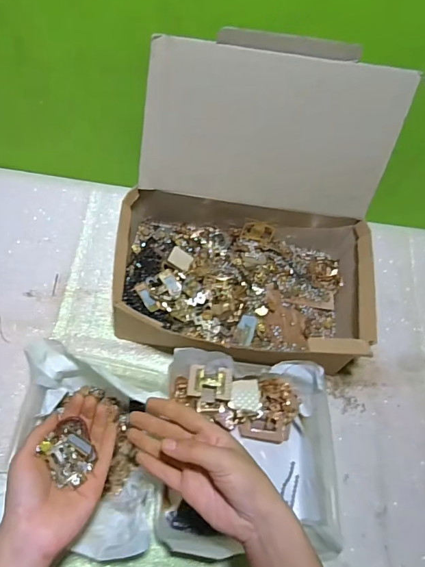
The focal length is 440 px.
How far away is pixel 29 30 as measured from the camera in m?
0.489

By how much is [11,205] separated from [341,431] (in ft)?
1.935

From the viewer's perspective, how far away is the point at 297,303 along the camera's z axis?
655 millimetres

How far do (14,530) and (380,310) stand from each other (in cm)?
55.5

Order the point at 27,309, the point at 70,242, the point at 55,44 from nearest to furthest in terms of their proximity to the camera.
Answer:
the point at 55,44, the point at 27,309, the point at 70,242

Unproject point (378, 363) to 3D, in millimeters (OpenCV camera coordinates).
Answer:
(227, 110, 646)

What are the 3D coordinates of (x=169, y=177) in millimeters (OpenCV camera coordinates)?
(-62, -146, 588)

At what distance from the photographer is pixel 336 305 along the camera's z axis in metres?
0.667

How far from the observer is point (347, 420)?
1.972 ft

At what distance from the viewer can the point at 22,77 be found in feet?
1.789

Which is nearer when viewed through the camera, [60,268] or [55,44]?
[55,44]

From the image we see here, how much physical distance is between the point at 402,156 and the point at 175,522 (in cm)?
58.5

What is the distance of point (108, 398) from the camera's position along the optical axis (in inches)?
21.52

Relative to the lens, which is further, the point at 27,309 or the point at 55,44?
the point at 27,309

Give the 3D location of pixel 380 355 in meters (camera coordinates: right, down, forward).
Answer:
(0.232, 0.100, 0.649)

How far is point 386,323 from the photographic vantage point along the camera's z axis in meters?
0.674

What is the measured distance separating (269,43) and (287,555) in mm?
502

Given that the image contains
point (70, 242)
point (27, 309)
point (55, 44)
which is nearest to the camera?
point (55, 44)

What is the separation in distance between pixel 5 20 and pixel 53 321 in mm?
384

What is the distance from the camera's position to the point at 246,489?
361 millimetres

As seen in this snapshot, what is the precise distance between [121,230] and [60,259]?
14.5cm

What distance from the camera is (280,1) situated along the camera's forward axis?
458mm
